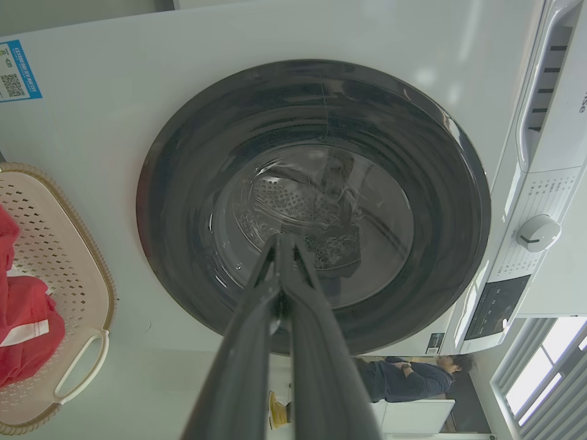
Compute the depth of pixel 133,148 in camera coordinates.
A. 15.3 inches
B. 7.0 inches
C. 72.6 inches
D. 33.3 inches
A
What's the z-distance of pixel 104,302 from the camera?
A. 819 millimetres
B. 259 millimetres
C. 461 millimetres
C
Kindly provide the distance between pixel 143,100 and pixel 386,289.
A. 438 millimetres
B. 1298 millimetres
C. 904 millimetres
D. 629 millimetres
A
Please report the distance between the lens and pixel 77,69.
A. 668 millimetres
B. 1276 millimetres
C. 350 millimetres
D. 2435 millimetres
C
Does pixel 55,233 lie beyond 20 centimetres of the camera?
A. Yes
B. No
A
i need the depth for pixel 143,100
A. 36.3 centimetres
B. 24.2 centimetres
A
